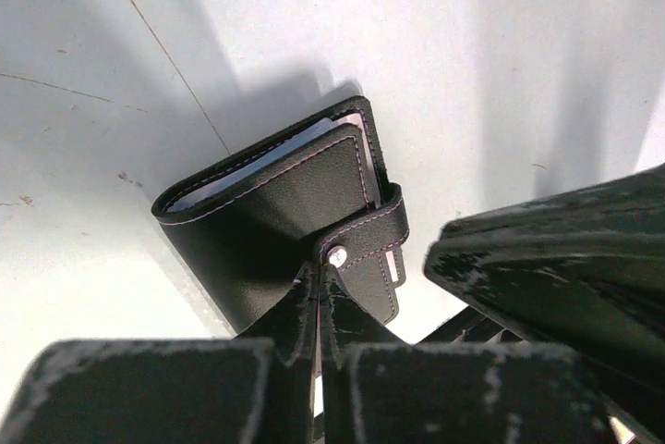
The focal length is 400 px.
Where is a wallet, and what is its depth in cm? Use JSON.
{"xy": [296, 203], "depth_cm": 13.7}
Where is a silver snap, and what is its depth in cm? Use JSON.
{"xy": [336, 256], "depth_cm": 15.2}
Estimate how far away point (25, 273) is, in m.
0.118
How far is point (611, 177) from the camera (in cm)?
26.4
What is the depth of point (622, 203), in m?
0.070
